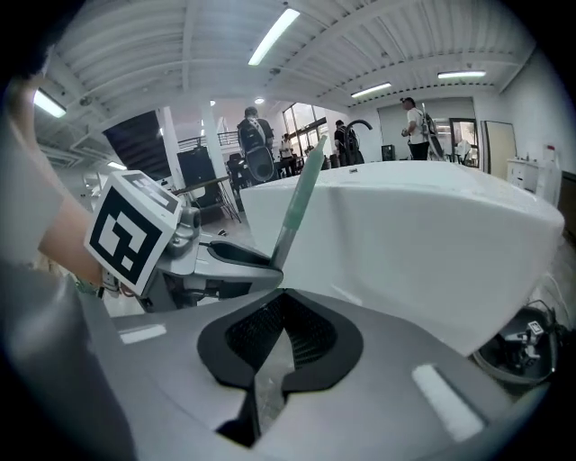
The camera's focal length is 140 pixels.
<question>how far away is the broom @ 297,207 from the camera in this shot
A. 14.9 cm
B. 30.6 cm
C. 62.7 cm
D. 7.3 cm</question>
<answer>A.</answer>
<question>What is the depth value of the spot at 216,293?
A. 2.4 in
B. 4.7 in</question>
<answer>B.</answer>
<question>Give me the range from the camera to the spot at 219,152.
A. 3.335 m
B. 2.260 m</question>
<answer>B.</answer>
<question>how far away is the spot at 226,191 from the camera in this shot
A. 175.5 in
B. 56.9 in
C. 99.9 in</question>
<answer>C.</answer>
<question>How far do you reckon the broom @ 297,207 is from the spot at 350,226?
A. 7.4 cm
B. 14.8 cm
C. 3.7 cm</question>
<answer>A.</answer>
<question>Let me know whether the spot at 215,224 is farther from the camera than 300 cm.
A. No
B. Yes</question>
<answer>A.</answer>
